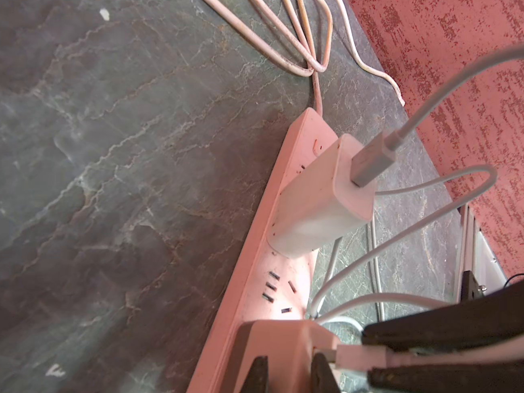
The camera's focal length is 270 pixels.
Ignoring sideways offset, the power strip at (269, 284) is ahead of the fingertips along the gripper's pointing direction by six centimetres.
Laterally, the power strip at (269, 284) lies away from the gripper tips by one centimetre left.
